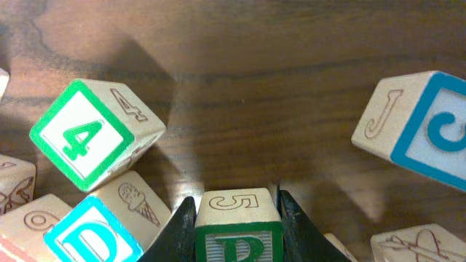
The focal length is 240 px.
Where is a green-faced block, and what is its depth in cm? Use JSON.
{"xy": [238, 221], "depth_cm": 7.5}
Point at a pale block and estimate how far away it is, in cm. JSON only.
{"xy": [17, 169], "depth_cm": 11.1}
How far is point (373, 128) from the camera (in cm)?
8.8
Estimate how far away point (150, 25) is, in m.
0.11
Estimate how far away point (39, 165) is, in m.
0.12
